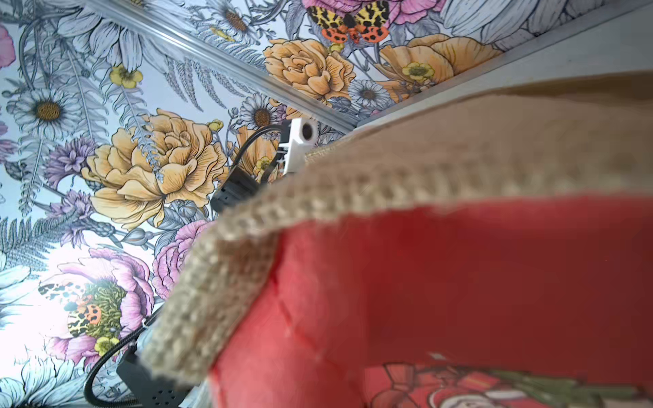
Q1. Is it pixel (388, 79) or pixel (502, 46) that's closer to the camera?
A1. pixel (502, 46)

Q2. Tell me how far into the scene pixel (398, 64) sits, measured from the camera.
A2. about 19.0 inches

Q3. At what distance from the camera does pixel (231, 156) appear?
A3. about 27.4 inches

Q4. distance from camera to pixel (58, 83)?
A4. about 21.2 inches

Q5. From the camera, how far is pixel (190, 215)?
A5. about 26.6 inches

